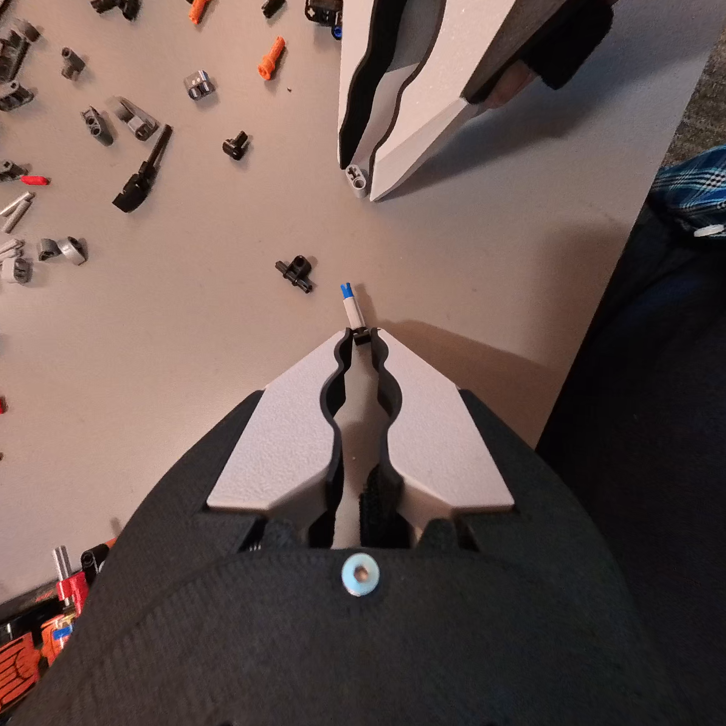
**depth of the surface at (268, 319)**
Measured from the camera, the surface at (268, 319) is 16.8 centimeters away.

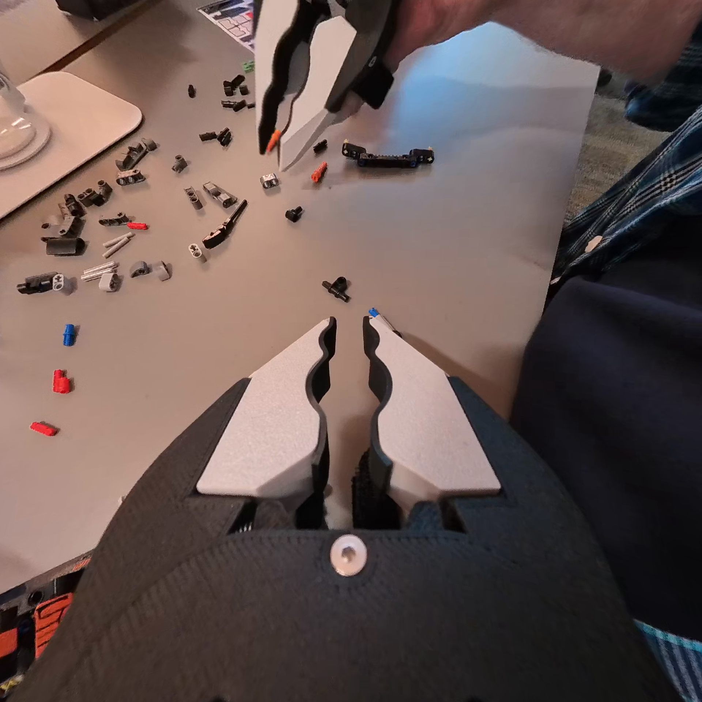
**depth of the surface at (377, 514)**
Measured from the camera, the surface at (377, 514) is 16.7 centimeters away.

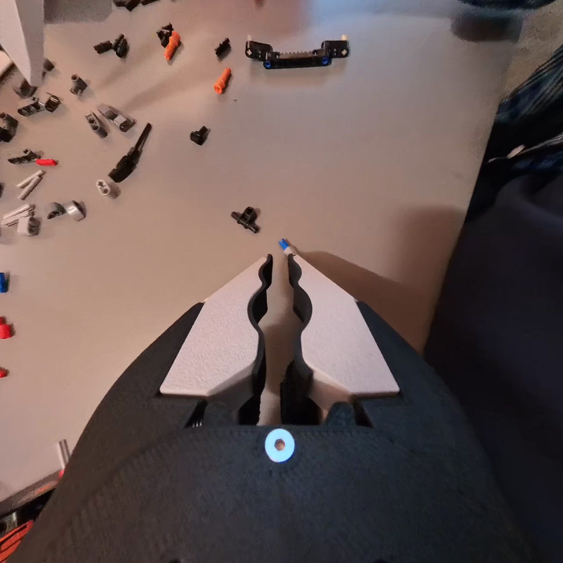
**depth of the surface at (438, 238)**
Measured from the camera, the surface at (438, 238) is 16.7 centimeters away.

